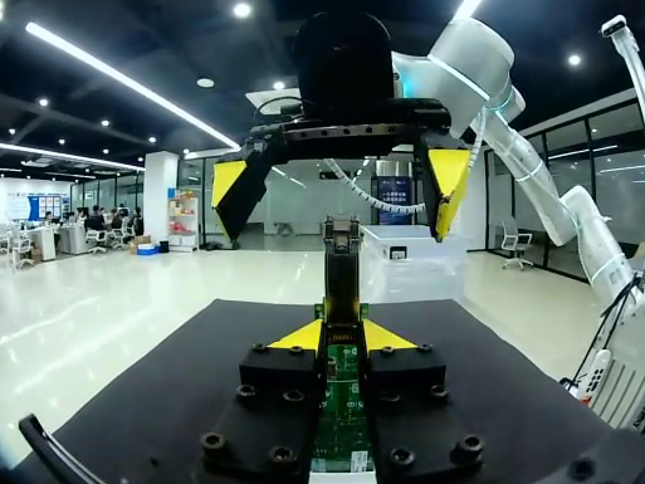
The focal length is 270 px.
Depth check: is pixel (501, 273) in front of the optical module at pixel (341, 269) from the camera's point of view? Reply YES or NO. NO
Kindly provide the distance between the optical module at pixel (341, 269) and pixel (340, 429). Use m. I'd say 0.13 metres.
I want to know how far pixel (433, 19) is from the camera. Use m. That's 1.58 metres.
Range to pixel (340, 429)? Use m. The depth is 0.16 metres.
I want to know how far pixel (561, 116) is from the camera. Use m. About 2.47 metres.
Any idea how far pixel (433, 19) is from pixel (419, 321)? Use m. Estimated: 2.49 metres.
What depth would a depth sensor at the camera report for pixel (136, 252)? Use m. Estimated at 5.09 metres.
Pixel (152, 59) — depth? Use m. Maybe 2.00 metres.
